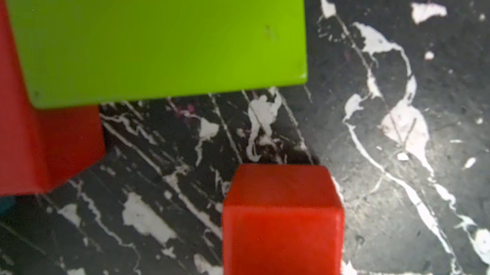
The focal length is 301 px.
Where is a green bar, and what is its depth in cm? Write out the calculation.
Pixel: (157, 19)
Opposite edges: (13, 32), (303, 9)
Size in the image = √((303 − 13)² + (32 − 9)²) = 291 px
Real size ≈ 6.0 cm
Distance from the camera = focal length × real size ÷ size in the image = 301 × 6.0 ÷ 291 = 6.2 cm
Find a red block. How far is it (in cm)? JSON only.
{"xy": [281, 224], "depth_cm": 6.9}
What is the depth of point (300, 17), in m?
0.064
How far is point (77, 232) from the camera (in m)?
0.098
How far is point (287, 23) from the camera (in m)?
0.064
